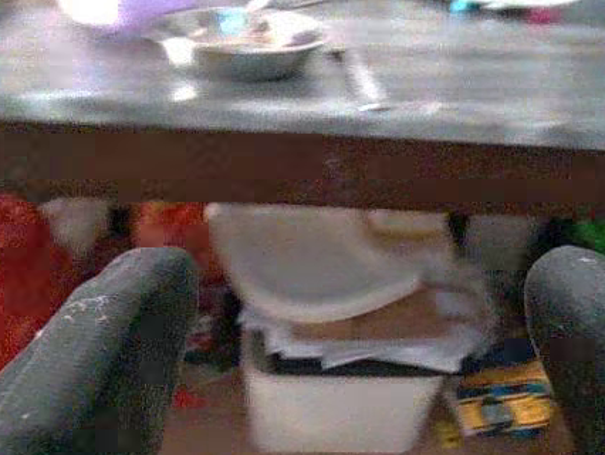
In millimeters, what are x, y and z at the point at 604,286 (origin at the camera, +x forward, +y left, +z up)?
(80, -43, -8)

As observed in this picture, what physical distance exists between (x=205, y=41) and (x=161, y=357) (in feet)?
1.500

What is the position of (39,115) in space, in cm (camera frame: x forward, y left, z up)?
(39.6, 17.6, 7.4)

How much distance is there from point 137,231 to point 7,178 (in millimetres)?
609

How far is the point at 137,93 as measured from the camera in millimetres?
423

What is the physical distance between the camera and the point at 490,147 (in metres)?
0.411

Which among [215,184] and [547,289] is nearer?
[547,289]

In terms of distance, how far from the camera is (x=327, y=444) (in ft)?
3.243

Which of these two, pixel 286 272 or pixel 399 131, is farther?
pixel 286 272

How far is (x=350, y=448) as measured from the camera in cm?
99.6

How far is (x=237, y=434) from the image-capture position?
1.037m

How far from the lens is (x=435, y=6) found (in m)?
0.795

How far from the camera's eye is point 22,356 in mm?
67

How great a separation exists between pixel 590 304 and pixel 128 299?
0.206ft

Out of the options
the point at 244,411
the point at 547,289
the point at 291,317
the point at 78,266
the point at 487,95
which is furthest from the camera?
the point at 244,411

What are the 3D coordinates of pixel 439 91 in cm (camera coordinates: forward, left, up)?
(48.5, -11.6, 11.3)

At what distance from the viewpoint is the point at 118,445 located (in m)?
0.067

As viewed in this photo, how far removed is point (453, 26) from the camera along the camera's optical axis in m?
0.708

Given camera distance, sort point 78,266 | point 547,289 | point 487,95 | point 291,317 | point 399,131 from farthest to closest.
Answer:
point 291,317
point 78,266
point 487,95
point 399,131
point 547,289

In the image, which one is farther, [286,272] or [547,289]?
[286,272]

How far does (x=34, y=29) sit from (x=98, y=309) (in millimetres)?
544

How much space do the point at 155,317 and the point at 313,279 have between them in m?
0.851

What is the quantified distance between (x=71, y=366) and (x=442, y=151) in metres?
0.377
